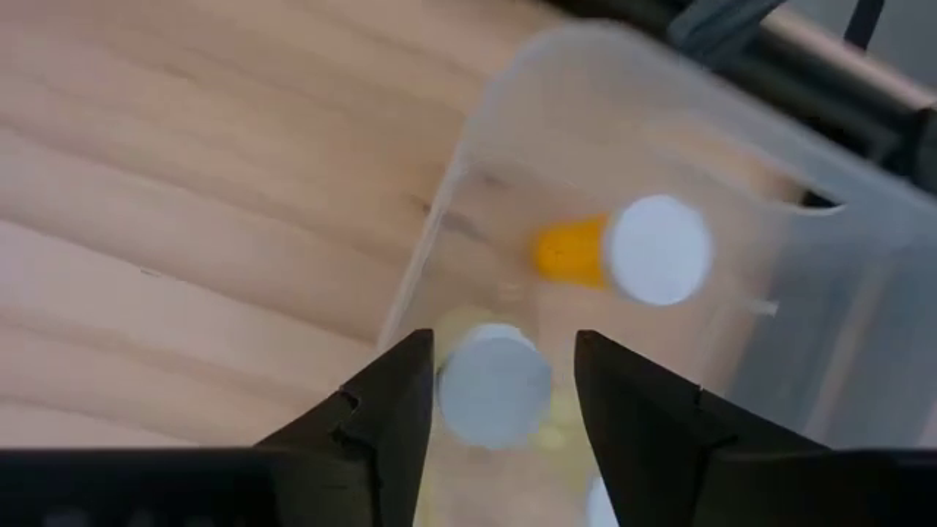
From the tips of the fingers, how far is it to the white cap seen at [492, 381]? (Unit: cm) No need to be exact. Spell it out.
One centimetre.
